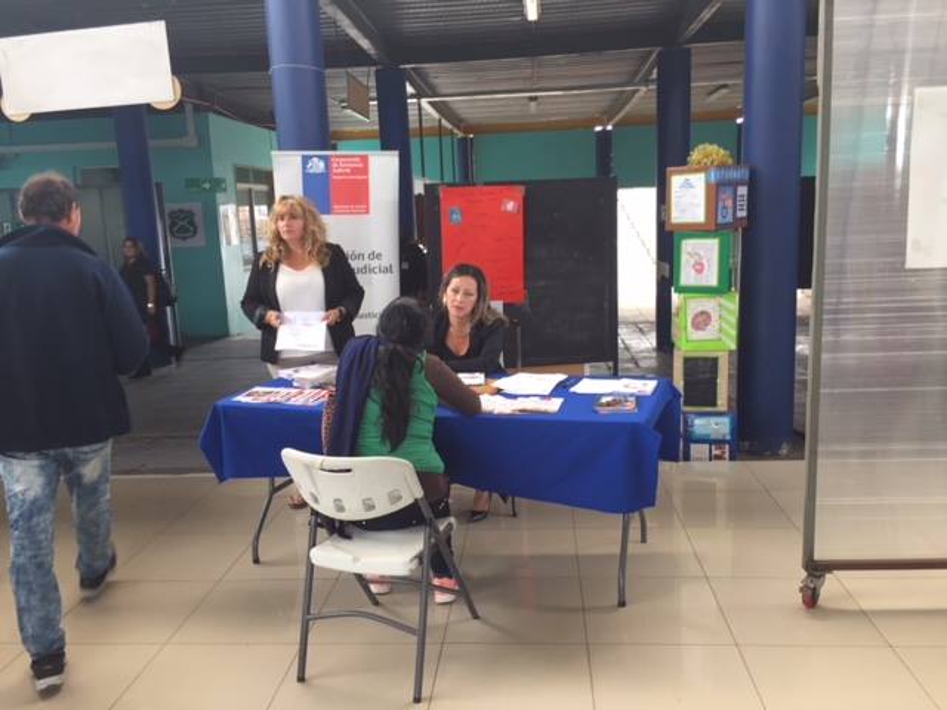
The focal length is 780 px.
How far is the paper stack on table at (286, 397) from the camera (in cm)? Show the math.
Edge pixels: (237, 395), (327, 399)
True span: about 34.5 cm
Apparent span = sqrt((327 - 237)^2 + (399 - 395)^2) = 90 px
Depth = focal length * true span / apparent span = 780 * 34.5 / 90 = 299.0 cm
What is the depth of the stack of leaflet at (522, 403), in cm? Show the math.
Edge pixels: (480, 403), (561, 407)
True span: about 28.4 cm
Apparent span = sqrt((561 - 480)^2 + (407 - 403)^2) = 81 px
Depth = focal length * true span / apparent span = 780 * 28.4 / 81 = 273.5 cm
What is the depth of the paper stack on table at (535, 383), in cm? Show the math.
Edge pixels: (495, 382), (560, 383)
True span: about 25.7 cm
Apparent span = sqrt((560 - 495)^2 + (383 - 382)^2) = 65 px
Depth = focal length * true span / apparent span = 780 * 25.7 / 65 = 308.4 cm
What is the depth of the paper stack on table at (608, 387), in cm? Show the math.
Edge pixels: (573, 385), (656, 387)
True span: about 31.6 cm
Apparent span = sqrt((656 - 573)^2 + (387 - 385)^2) = 83 px
Depth = focal length * true span / apparent span = 780 * 31.6 / 83 = 297.0 cm
